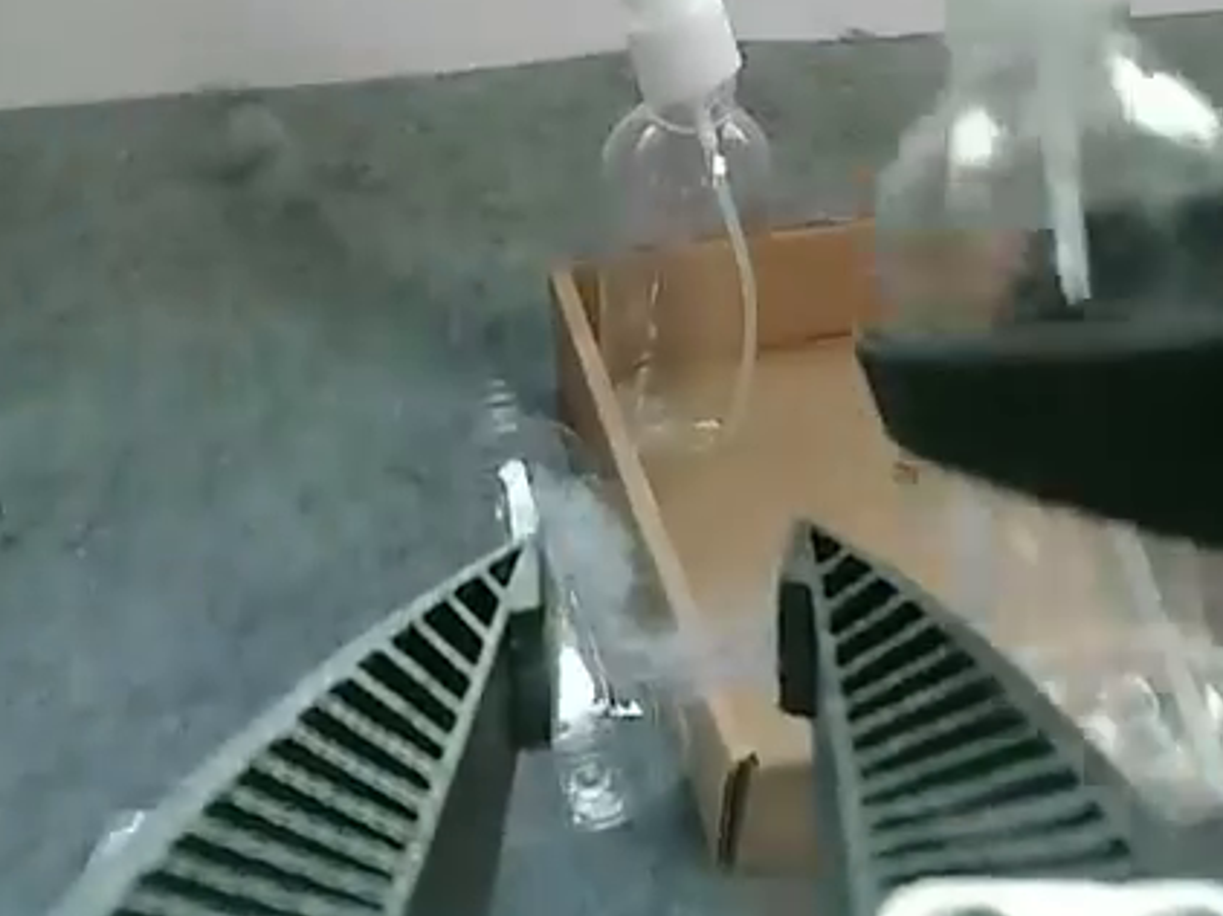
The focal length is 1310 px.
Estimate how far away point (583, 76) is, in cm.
48.6
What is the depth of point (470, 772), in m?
0.11
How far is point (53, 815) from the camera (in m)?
0.27
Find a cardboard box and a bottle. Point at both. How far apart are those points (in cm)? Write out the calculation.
Cardboard box: at (810, 453), depth ≈ 34.9 cm
Bottle: at (688, 157), depth ≈ 29.3 cm
Gap in the image plane ≈ 7.9 cm
Depth gap = 34.9 - 29.3 = 5.6 cm
Total distance = √(gap in the image plane² + depth gap²) = √(7.9² + 5.6²) = 9.7 cm
